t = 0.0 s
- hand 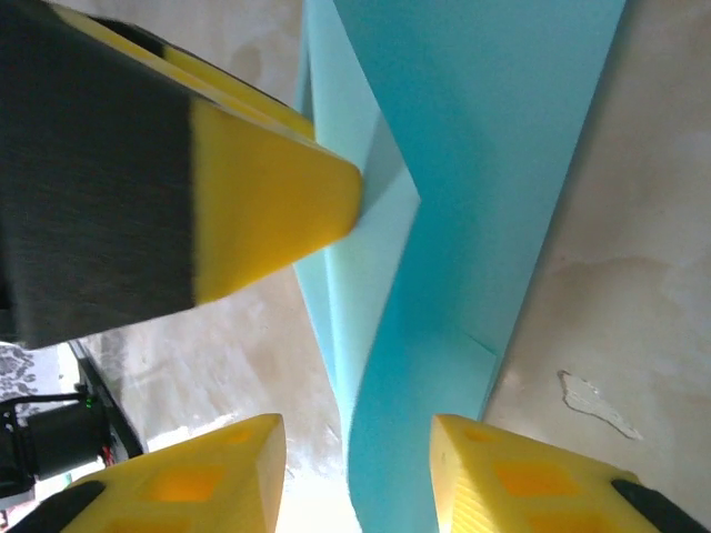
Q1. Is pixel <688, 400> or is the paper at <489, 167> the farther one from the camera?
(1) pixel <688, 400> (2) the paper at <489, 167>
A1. (2) the paper at <489, 167>

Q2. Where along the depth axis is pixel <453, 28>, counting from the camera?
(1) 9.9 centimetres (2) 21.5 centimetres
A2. (1) 9.9 centimetres

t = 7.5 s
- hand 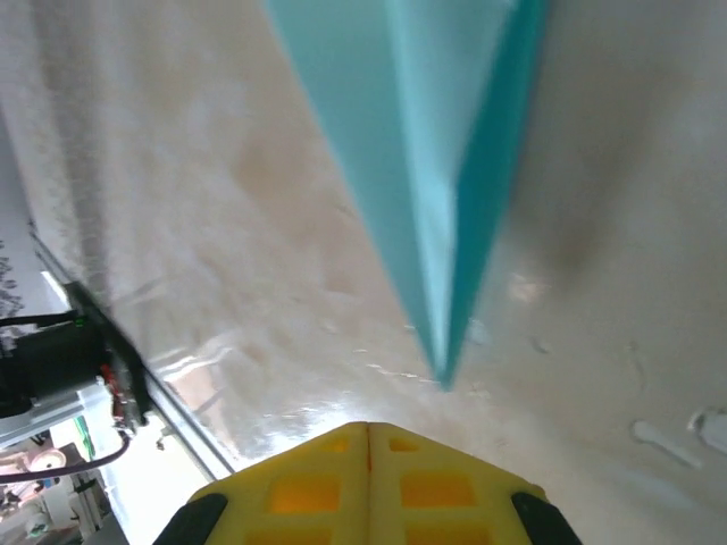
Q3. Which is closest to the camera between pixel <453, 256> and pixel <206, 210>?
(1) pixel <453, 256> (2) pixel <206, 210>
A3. (1) pixel <453, 256>

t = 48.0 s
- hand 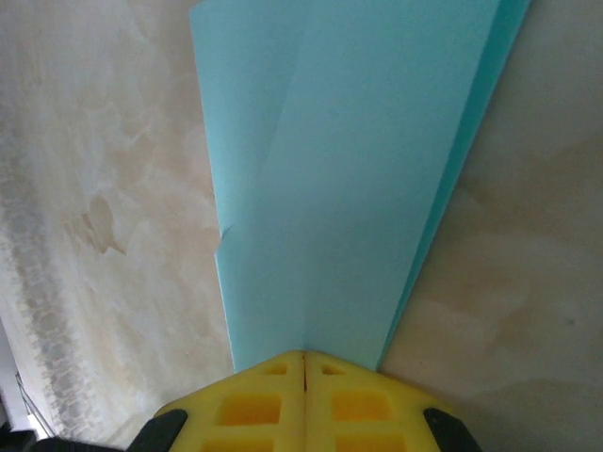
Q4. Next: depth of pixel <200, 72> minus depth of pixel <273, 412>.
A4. 2.2 centimetres

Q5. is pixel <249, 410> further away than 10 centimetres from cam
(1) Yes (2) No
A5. (2) No

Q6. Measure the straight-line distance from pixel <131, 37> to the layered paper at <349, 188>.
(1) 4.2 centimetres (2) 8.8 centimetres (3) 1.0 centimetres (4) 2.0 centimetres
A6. (2) 8.8 centimetres

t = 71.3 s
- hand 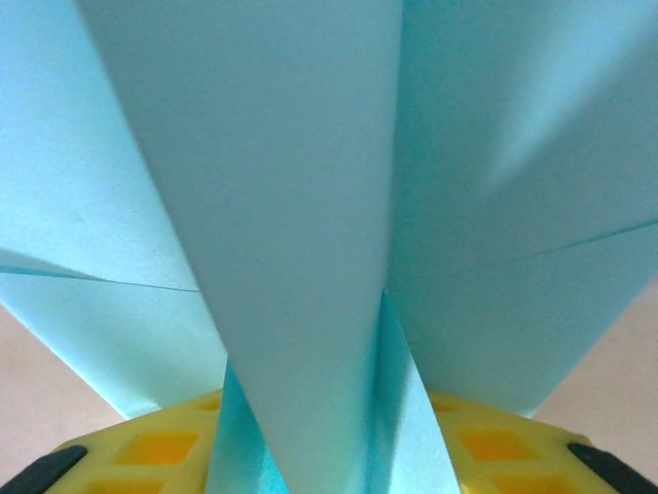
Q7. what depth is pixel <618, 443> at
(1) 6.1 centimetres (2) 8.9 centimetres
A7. (2) 8.9 centimetres

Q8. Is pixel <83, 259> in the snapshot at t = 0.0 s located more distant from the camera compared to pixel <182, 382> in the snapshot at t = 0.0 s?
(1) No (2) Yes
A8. (1) No

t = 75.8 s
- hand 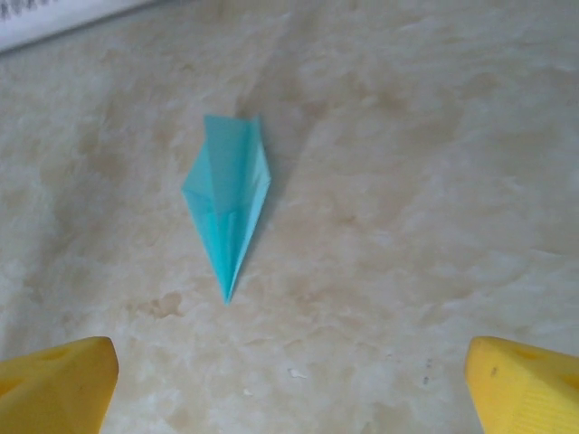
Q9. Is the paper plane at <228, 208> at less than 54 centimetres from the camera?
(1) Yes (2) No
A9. (1) Yes

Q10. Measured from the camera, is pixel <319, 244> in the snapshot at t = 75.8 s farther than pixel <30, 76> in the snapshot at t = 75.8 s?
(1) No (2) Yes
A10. (1) No

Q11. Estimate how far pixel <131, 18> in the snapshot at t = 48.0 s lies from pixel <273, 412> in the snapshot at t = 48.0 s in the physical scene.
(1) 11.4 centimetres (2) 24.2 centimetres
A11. (1) 11.4 centimetres

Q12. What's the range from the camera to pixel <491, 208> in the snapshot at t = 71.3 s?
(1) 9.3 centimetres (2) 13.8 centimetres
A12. (1) 9.3 centimetres

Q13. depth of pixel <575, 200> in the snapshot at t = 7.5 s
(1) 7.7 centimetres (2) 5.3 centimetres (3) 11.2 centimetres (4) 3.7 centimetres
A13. (1) 7.7 centimetres

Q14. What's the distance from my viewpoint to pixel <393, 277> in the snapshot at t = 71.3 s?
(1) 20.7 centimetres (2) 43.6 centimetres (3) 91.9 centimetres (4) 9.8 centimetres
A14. (4) 9.8 centimetres

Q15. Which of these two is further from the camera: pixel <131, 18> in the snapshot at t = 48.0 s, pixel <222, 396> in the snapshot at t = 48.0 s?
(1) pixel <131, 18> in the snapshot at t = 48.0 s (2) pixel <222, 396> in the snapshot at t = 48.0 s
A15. (1) pixel <131, 18> in the snapshot at t = 48.0 s

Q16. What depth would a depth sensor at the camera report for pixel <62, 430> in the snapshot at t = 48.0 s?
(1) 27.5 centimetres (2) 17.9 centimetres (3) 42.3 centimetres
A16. (3) 42.3 centimetres

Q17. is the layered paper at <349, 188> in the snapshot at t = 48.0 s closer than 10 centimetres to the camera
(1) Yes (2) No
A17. (1) Yes

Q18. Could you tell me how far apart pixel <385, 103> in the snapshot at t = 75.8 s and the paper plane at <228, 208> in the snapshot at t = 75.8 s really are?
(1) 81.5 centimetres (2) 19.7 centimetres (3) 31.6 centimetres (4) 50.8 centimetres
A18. (2) 19.7 centimetres

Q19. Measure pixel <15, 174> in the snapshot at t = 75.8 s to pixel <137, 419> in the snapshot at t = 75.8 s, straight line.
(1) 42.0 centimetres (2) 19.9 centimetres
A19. (1) 42.0 centimetres

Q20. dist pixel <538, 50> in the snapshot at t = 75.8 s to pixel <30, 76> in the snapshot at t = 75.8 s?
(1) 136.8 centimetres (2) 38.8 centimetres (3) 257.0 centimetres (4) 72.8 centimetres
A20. (4) 72.8 centimetres

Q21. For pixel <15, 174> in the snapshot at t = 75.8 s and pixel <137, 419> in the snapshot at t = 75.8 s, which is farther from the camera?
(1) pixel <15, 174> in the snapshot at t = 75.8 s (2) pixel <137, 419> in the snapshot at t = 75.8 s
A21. (1) pixel <15, 174> in the snapshot at t = 75.8 s

